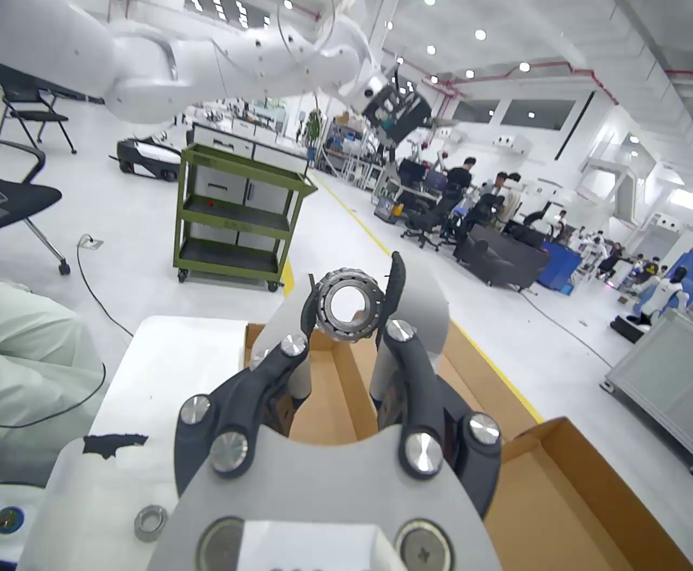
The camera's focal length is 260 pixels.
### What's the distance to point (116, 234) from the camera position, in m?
about 1.72 m

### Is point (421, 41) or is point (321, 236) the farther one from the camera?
point (421, 41)

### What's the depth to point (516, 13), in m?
about 3.17 m

